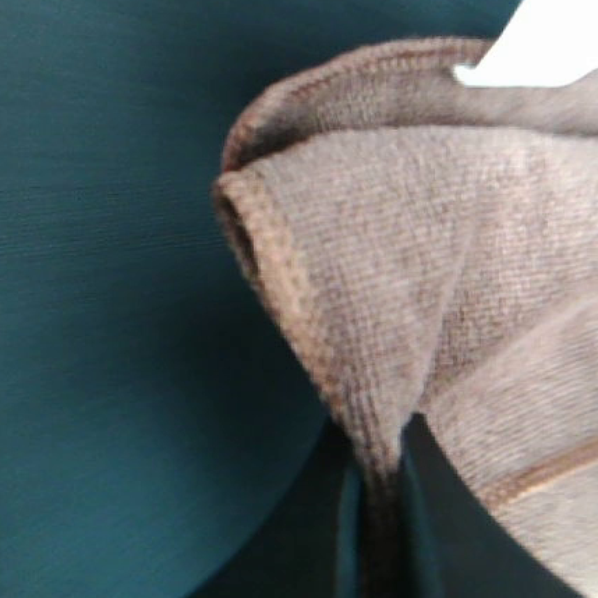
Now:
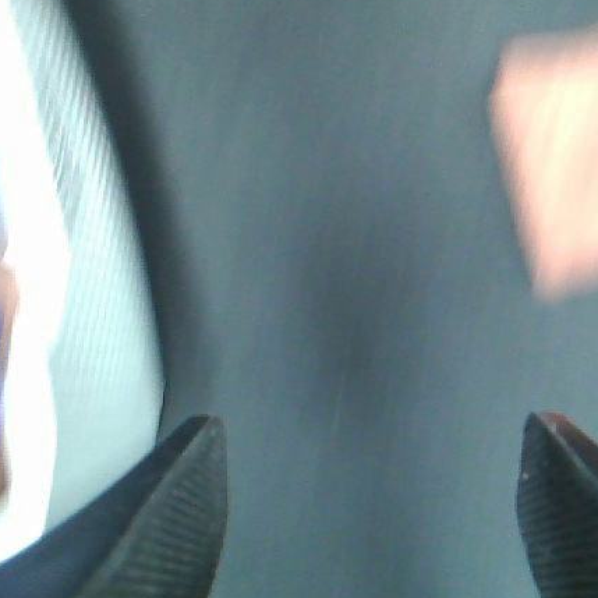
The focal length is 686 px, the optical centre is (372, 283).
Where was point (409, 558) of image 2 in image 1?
out of view
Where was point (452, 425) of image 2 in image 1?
out of view
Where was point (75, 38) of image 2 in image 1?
out of view
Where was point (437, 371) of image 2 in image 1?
out of view
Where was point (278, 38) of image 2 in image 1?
out of view
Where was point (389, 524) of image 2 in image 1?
out of view
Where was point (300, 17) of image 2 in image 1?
out of view
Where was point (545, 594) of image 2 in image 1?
on the gripper
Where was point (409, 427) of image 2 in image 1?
out of view
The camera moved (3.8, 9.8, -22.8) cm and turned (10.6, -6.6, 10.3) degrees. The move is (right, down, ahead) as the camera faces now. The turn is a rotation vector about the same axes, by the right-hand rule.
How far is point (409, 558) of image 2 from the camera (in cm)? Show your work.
In image 1: out of view, so can't triangulate
Estimated depth ≈ 40.4 cm
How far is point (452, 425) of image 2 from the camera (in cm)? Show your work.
In image 1: out of view, so can't triangulate
Estimated depth ≈ 41.2 cm
